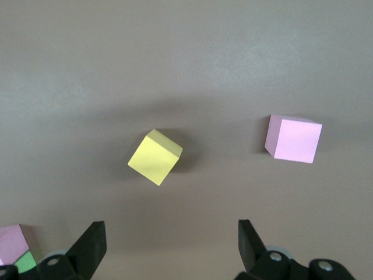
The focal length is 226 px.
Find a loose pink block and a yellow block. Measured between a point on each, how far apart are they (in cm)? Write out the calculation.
Loose pink block: at (292, 139), depth ≈ 33.2 cm
Yellow block: at (154, 158), depth ≈ 35.9 cm
Difference across the image ≈ 21.0 cm
Depth difference = 35.9 - 33.2 = 2.7 cm
Straight-line distance = √(difference across the image² + depth difference²) = √(21.0² + 2.7²) = 21.2 cm
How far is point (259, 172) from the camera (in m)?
0.413
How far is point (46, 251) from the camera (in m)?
0.496
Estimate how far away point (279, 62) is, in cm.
36.6
